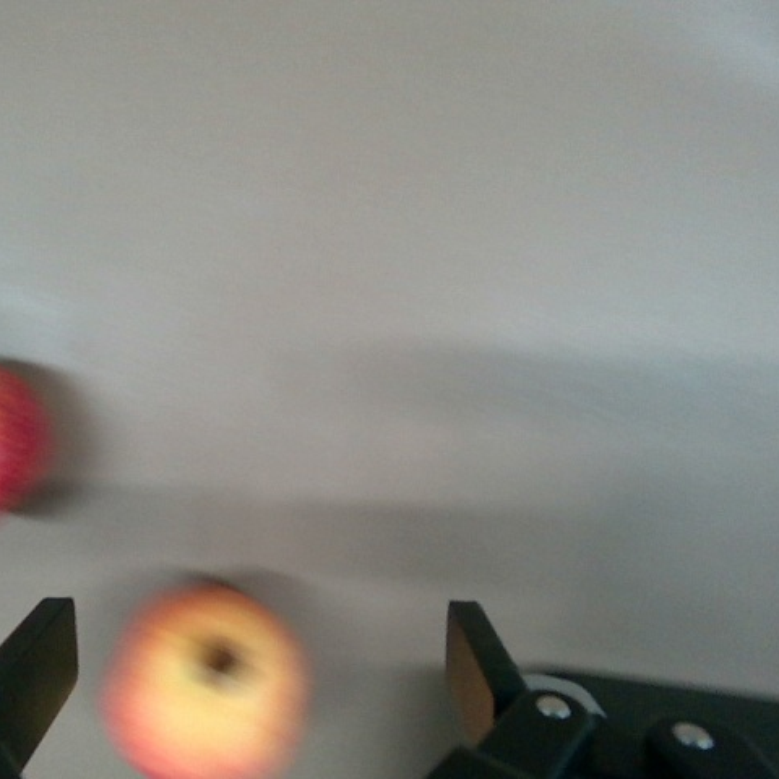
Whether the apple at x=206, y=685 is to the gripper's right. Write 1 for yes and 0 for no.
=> 0
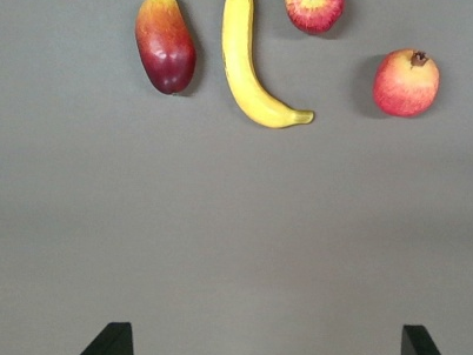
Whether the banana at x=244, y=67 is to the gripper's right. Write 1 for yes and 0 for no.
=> 0
